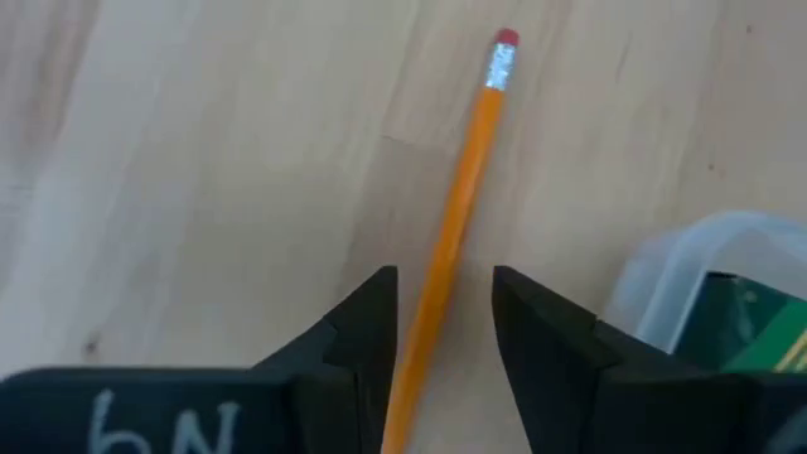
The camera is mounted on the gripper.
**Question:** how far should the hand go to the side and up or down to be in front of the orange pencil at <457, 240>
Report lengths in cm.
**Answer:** 0.6 right, then 1.1 up

